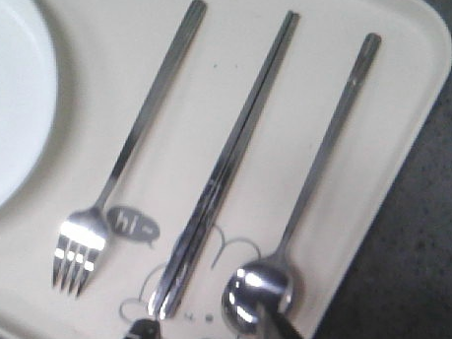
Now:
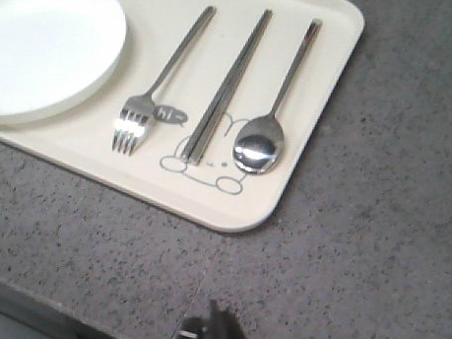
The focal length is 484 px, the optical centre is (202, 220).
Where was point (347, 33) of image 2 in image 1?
[421, 67]
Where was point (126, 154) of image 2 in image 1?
[72, 293]
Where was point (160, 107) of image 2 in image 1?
[119, 210]
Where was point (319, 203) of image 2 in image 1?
out of view
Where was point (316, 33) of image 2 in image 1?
[369, 63]
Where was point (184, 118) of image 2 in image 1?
[154, 232]
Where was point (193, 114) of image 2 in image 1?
[167, 226]
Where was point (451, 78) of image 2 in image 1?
out of view
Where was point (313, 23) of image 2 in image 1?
[367, 40]
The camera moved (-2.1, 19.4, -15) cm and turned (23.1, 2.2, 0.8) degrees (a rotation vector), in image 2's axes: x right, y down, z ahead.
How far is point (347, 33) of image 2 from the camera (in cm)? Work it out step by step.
Match in image 1: (421, 67)
Lens distortion: small
Corrected for the turn = (421, 67) rotated by (-23.1, -2.2, -0.8) degrees = (389, 265)
Shift in y = 265 - 33 = 232 px
Pixels from centre = 265 - 220 = 45 px
Depth = (focal length × move down - pixels from centre × move ahead) / shift = (484 × 19.4 - 45 × (-15)) / 232 = (9389.6 - (-675)) / 232 = 10064.6 / 232 = 43.4 cm
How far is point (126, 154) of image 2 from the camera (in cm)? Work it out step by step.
Match in image 1: (72, 293)
Lens distortion: small
Corrected for the turn = (72, 293) rotated by (-23.1, -2.2, -0.8) degrees = (31, 524)
Shift in y = 524 - 154 = 370 px
Pixels from centre = 524 - 220 = 304 px
Depth = (focal length × move down - pixels from centre × move ahead) / shift = (484 × 19.4 - 304 × (-15)) / 370 = (9389.6 - (-4560)) / 370 = 13949.6 / 370 = 37.7 cm
